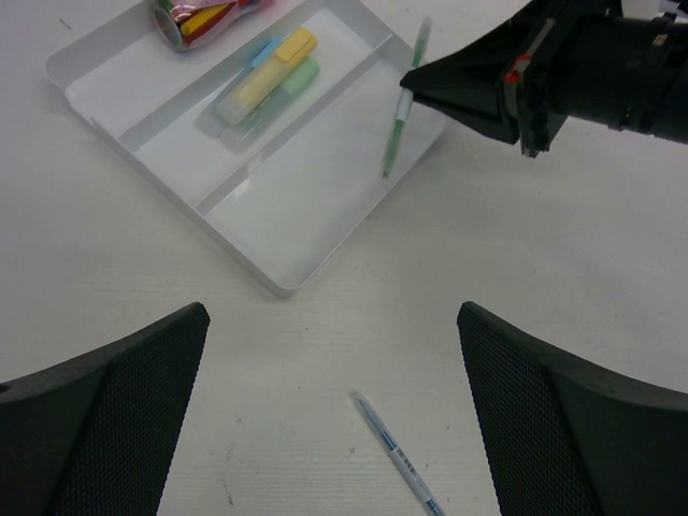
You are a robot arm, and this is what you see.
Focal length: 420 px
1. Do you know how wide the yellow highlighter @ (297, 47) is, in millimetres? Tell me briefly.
About 21mm.
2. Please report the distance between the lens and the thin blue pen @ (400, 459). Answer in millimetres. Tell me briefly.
335mm, roughly.
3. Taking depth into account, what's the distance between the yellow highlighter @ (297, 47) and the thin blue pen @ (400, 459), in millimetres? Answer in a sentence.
I get 362mm.
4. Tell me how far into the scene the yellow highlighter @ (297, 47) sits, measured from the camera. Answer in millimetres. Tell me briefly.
Close to 371mm.
